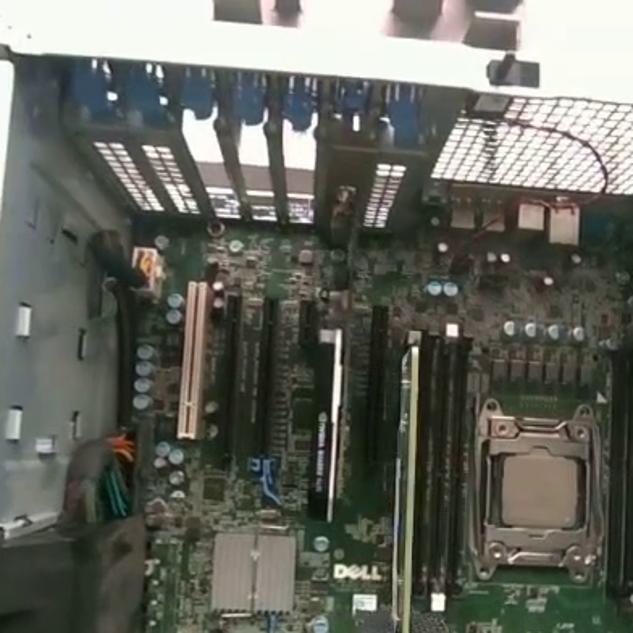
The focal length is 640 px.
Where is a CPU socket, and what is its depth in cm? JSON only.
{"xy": [538, 515], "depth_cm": 36.1}
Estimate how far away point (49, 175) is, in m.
0.25
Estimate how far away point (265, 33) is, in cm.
21.9
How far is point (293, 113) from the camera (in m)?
0.25
